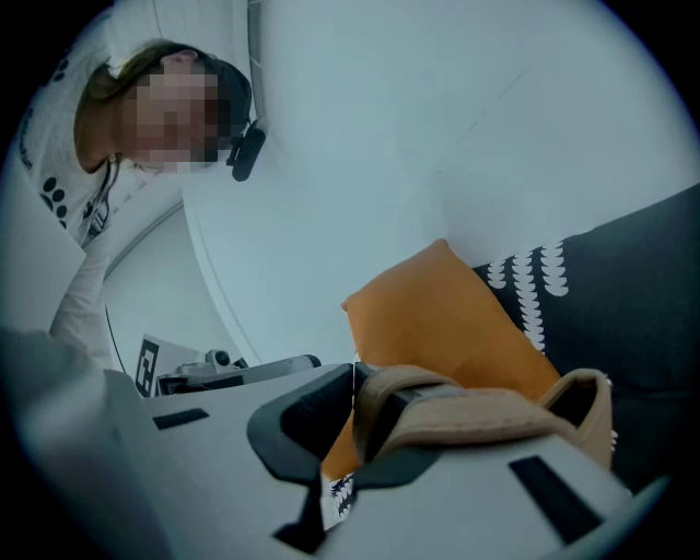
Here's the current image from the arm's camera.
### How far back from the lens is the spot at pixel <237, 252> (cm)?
134.8 centimeters

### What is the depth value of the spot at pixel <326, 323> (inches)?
56.2 inches

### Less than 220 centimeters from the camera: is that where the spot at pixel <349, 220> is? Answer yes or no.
Yes

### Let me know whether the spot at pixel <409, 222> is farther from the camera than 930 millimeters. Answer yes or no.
No

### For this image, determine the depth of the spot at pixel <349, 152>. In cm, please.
67.7 centimeters

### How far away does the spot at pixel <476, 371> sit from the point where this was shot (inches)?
8.9 inches

